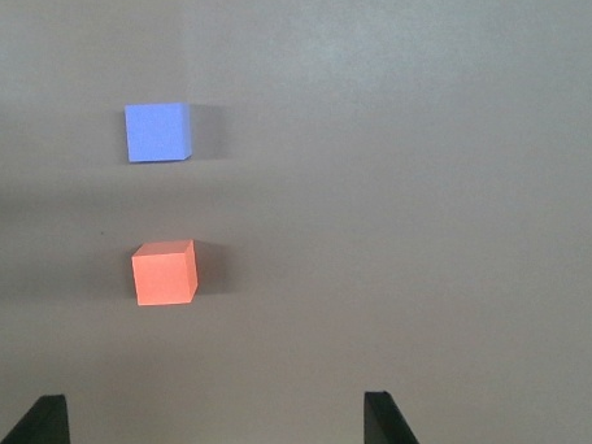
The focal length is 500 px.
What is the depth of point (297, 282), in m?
0.632
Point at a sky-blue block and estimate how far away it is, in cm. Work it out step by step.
Location: (159, 129)
Opposite edges: (127, 133), (189, 130)
Apparent span = sqrt((189 - 127)^2 + (133 - 130)^2) = 62 px
Real span ≈ 6.6 cm
Depth = focal length * real span / apparent span = 500 * 6.6 / 62 = 53.2 cm
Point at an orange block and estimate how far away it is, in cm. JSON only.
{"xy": [164, 268], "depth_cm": 56.8}
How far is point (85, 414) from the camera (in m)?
0.689
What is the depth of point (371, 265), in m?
0.622
